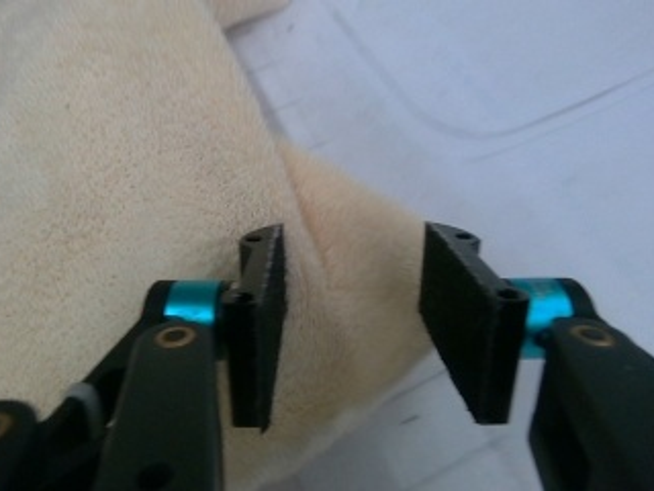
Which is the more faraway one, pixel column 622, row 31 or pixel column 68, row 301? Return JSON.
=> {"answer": "pixel column 622, row 31"}
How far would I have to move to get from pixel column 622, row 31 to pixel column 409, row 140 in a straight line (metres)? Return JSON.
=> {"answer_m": 0.095}
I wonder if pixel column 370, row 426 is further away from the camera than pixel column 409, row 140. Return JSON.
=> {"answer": false}
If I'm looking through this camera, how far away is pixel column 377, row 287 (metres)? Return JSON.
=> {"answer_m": 0.104}
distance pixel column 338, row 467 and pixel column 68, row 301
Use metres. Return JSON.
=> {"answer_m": 0.071}
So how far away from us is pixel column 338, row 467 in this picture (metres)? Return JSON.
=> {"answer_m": 0.096}
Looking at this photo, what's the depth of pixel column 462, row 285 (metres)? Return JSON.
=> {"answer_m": 0.081}
